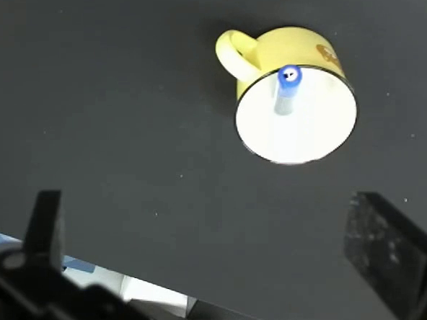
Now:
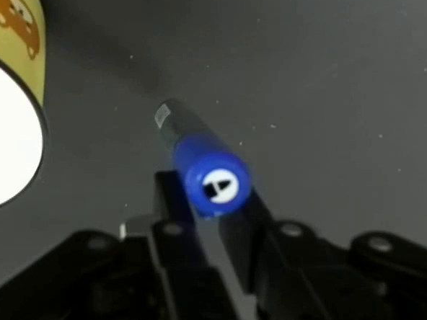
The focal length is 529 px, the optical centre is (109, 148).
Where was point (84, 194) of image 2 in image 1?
[342, 170]
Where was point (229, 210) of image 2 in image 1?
on the gripper
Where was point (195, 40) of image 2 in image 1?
[415, 64]
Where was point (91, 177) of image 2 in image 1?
[347, 157]
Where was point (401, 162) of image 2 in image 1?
out of view
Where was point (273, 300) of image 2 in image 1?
on the gripper
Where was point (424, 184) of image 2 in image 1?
out of view
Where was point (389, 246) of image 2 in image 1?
on the gripper
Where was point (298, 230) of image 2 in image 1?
on the gripper
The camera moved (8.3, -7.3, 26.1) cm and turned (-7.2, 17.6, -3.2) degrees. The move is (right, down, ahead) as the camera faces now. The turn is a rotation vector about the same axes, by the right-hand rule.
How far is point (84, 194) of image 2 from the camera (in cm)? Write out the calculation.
Match in image 1: (342, 170)
Lens distortion: small
Without the rotation = (342, 170) rotated by (7.2, -17.6, 3.2) degrees = (167, 111)
Parallax in x = 167 - 84 = 83 px
Pixels from centre = 167 - 109 = 58 px
Depth = (focal length * move right - pixels from centre * move ahead) / parallax = (529 * 8.3 - 58 * 26.1) / 83 = (4390.7 - 1513.8) / 83 = 2876.9 / 83 = 34.7 cm
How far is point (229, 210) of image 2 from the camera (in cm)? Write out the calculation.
Match in image 1: it moves with the camera, so can't triangulate
Depth by eye ~ 14.8 cm
